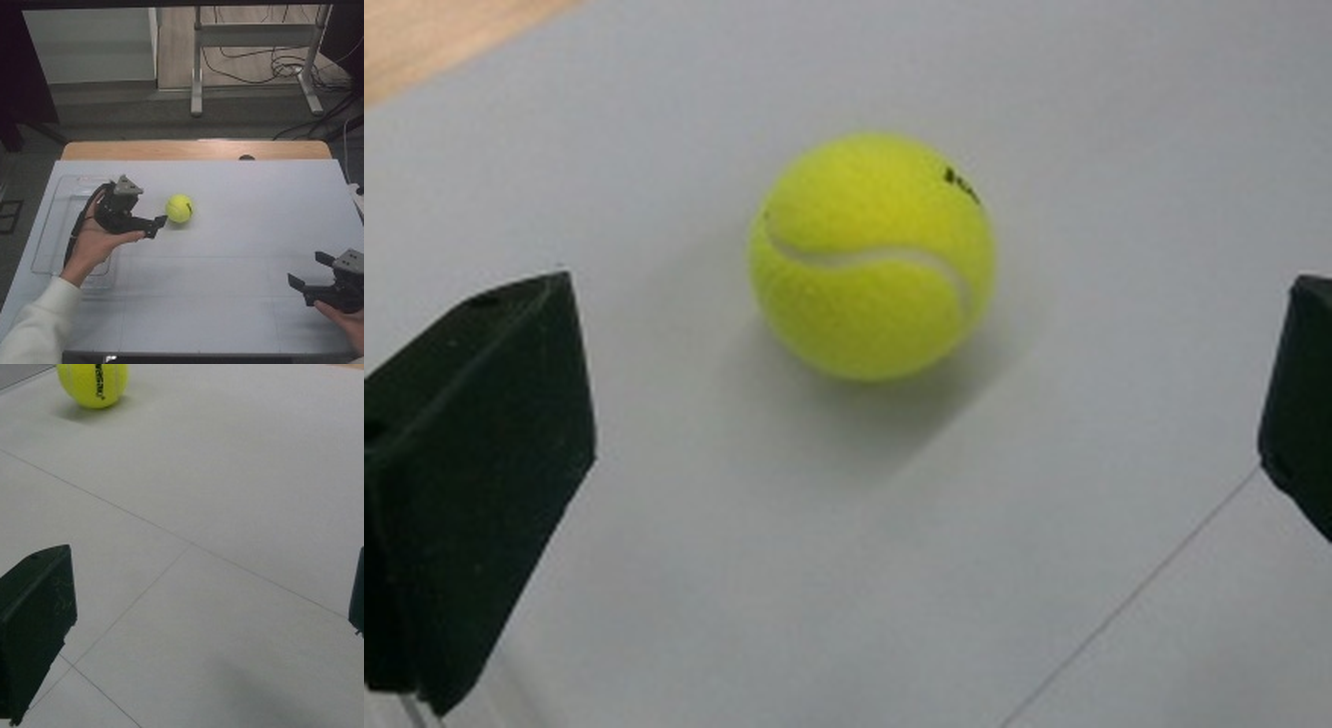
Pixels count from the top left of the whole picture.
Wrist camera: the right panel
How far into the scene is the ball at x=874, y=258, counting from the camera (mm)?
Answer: 191 mm.
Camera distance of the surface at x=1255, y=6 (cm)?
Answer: 32.7 cm.
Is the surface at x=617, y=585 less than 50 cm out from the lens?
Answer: Yep.
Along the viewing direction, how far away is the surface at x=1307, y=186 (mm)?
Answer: 279 mm.
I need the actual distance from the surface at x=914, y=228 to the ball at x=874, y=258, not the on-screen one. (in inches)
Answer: 0.5 in.
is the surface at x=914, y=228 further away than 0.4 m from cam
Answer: Nope.
